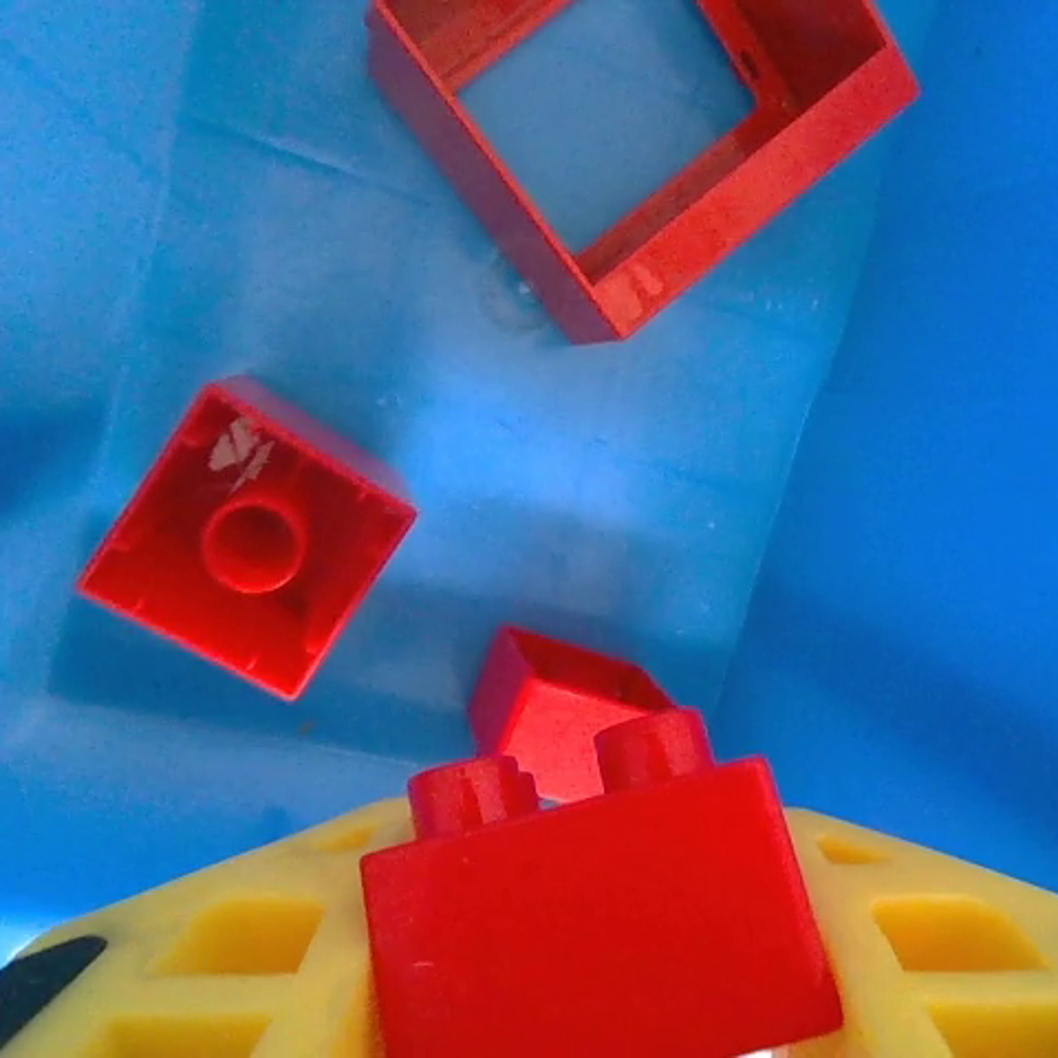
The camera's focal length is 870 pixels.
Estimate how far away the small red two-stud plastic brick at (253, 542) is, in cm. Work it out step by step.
Actual span ≈ 3.2 cm
Edge pixels: (149, 474), (354, 608)
Span in the image = √((354 − 149)² + (608 − 474)²) = 245 px
Distance = focal length × actual span ÷ span in the image = 870 × 3.2 ÷ 245 = 11.4 cm
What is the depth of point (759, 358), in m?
0.174
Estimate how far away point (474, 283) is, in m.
0.158
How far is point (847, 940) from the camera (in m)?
0.063
